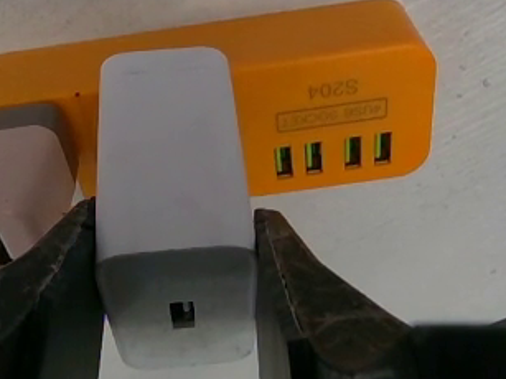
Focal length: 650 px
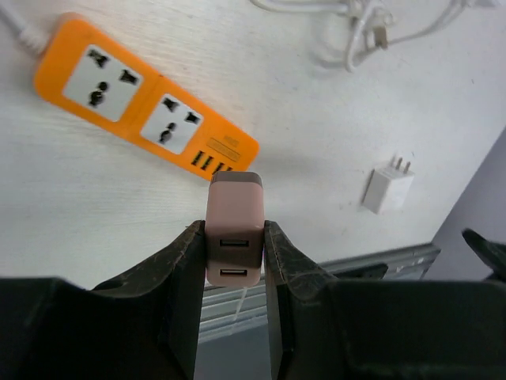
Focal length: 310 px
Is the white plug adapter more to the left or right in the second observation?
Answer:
right
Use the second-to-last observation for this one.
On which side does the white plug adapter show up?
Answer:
left
